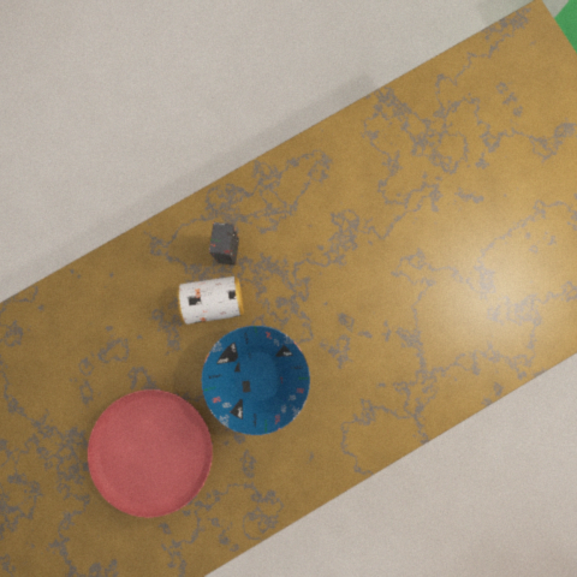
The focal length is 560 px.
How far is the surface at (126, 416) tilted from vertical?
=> Approx. 90 degrees
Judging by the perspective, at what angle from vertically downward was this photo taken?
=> Approx. 5 degrees
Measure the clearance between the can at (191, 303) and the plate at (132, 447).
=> Approx. 5.1 inches
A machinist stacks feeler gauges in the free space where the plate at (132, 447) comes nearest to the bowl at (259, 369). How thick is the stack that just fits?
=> Approx. 2.1 inches
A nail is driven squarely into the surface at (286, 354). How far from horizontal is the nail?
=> Approx. 29 degrees
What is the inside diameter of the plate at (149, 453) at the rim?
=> Approx. 8.8 inches
